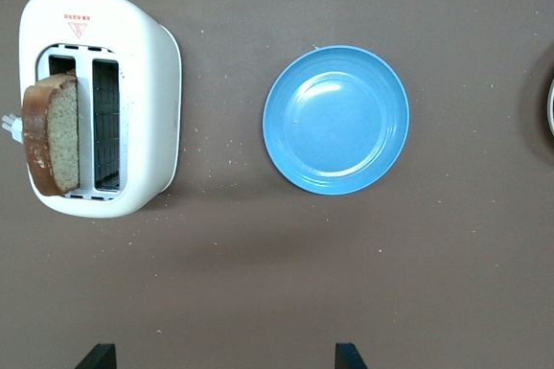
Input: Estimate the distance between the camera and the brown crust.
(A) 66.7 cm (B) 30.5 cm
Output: B
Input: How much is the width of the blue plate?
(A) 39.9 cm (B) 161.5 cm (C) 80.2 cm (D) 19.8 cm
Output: D
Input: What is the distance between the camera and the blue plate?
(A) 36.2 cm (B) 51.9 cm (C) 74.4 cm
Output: B
